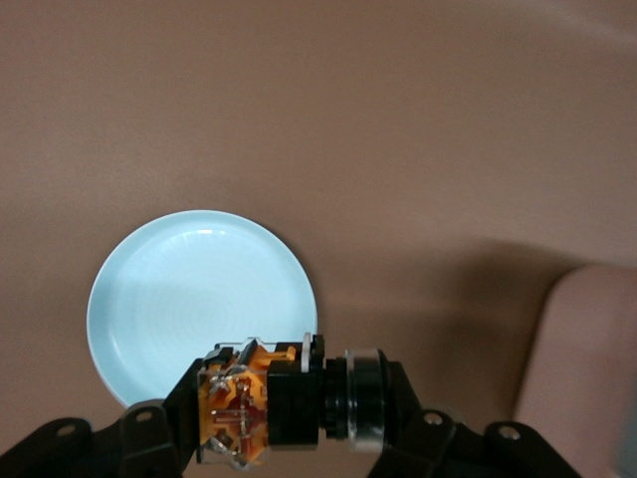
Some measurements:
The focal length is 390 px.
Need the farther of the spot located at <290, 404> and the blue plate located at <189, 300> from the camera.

the blue plate

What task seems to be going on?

Handling a clear and orange object

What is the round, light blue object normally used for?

It is normally used for holding or serving food.

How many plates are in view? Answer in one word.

One

